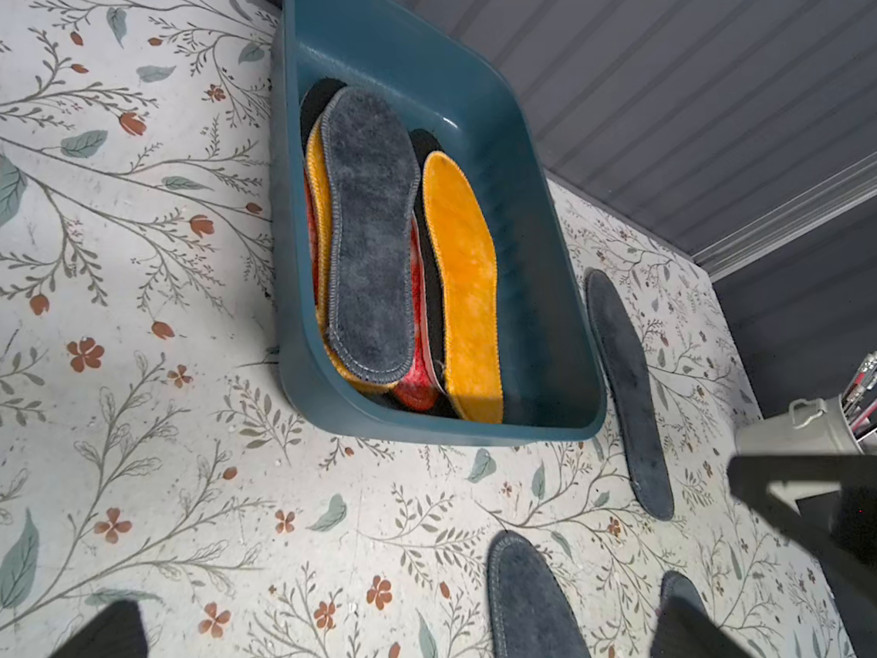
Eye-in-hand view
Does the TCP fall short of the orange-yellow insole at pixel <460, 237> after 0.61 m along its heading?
no
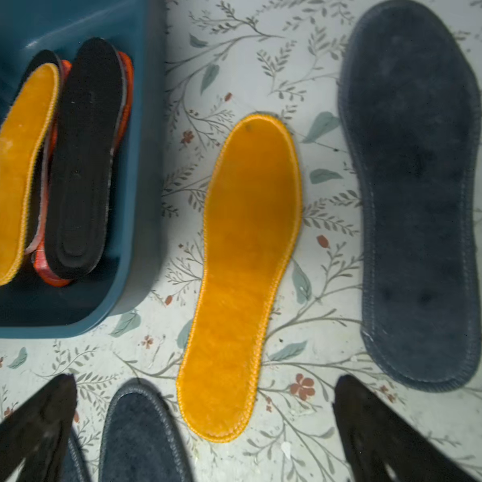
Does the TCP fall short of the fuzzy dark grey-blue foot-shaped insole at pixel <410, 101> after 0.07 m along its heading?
yes
